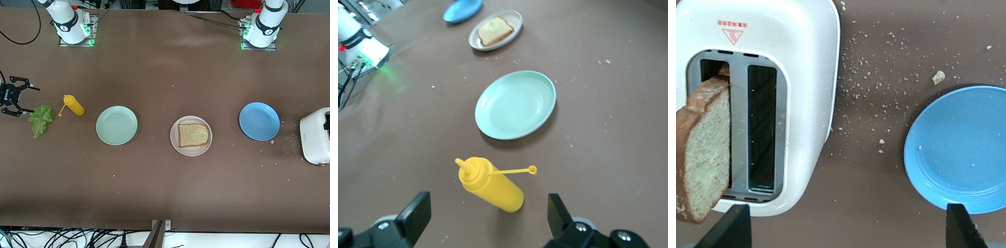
Q1. You're trying to reach the toaster seen at (752, 95). Move left or right?
A. right
B. left
A1. B. left

Q2. From the hand camera, give the toaster seen at (752, 95)'s vertical offset from the gripper centerline.
A. up: 0.041 m
B. down: 0.041 m
A2. A. up: 0.041 m

Q3. 0.2 m forward along the gripper axis — would that still leave it short of the toaster seen at (752, 95)?
A. No
B. Yes
A3. A. No

